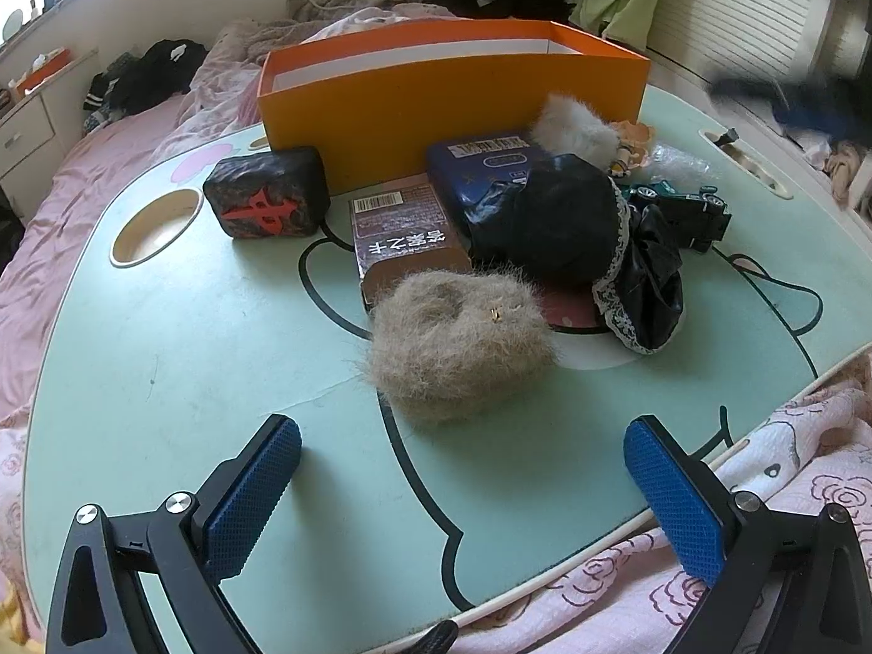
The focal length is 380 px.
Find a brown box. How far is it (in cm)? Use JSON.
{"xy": [401, 228], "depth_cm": 14.4}
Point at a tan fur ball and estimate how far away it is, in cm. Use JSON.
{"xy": [456, 343], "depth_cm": 10.0}
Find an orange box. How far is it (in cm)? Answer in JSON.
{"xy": [376, 95], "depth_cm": 15.7}
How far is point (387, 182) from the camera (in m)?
0.20
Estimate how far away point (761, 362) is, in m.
0.13
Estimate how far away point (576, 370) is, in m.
0.13
